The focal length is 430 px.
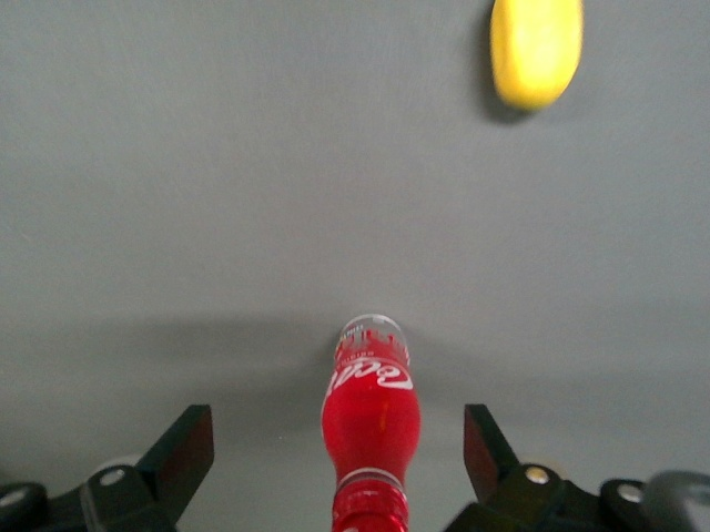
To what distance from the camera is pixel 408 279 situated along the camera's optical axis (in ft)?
1.041

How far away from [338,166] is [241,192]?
0.072 m

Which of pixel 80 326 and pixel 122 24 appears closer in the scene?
pixel 122 24

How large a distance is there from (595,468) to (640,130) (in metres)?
0.265

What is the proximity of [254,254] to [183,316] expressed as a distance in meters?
0.073

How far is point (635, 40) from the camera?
0.288m

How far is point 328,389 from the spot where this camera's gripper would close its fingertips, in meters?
0.058

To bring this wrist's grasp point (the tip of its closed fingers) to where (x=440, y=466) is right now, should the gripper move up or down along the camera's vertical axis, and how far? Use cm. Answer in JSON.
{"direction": "down", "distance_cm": 10.8}

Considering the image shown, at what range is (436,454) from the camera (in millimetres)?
342

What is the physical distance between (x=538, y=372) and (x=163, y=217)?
30.6 cm

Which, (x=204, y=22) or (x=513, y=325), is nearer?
(x=204, y=22)

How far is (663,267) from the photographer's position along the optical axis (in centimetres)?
31.6

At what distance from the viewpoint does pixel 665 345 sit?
0.327m

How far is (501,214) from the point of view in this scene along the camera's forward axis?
30.9 centimetres

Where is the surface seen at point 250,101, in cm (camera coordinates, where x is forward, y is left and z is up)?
(29.5, 7.6, 11.5)

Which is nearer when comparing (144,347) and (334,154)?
(334,154)

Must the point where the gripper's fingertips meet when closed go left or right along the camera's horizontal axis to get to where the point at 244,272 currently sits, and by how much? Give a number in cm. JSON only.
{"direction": "left", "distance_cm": 7.5}

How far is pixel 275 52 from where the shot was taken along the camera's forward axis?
0.289 metres

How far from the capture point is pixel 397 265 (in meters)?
0.315

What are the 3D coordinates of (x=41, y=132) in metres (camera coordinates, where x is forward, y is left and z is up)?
(0.298, 0.224, 0.095)

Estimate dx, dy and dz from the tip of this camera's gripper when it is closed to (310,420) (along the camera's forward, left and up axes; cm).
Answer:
(18.2, 3.0, -6.8)

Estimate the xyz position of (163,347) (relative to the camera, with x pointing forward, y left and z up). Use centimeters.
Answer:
(32.5, 15.0, -6.2)

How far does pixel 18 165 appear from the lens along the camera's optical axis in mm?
301

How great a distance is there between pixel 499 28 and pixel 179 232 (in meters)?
0.257

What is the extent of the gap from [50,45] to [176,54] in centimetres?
8.6
